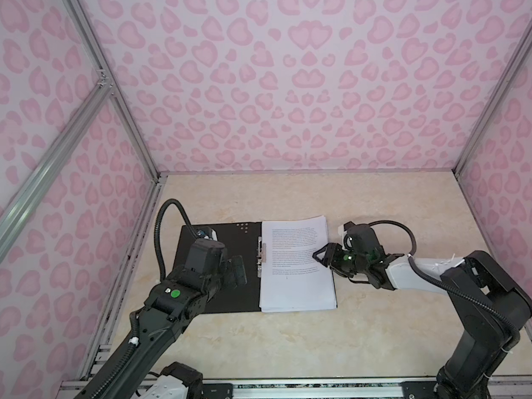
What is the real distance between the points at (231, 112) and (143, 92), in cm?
27.6
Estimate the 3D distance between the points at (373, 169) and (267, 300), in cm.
67.5
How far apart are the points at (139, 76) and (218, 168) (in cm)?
42.5
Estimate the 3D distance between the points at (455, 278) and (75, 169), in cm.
92.7
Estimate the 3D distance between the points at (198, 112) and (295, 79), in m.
0.343
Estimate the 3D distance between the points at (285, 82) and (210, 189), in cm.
47.9
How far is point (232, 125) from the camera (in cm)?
111.5
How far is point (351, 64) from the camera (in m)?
0.951
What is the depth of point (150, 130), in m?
1.113
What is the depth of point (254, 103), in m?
1.048
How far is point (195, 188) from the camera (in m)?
1.202
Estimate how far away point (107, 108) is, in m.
0.983
